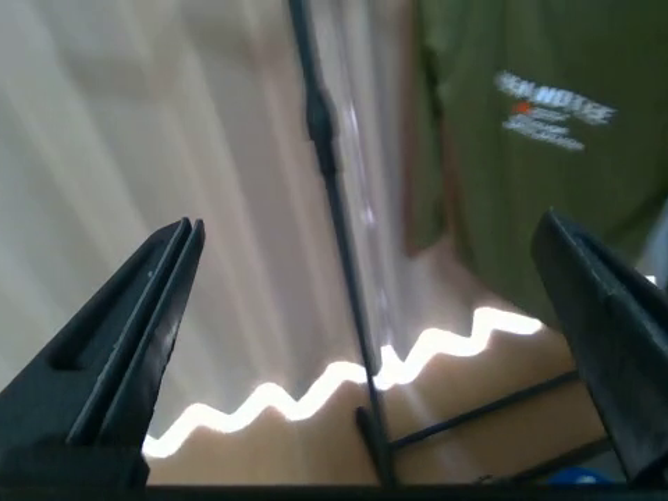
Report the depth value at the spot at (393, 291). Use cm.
I'd say 101.6 cm.

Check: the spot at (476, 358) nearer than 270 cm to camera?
yes

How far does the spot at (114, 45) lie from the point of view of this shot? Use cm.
63.2 cm or so.

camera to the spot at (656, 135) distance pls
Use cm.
Roughly 48.0 cm from the viewpoint.

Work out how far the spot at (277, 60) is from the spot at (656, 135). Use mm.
Just about 519 mm.

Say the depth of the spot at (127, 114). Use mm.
Around 691 mm.

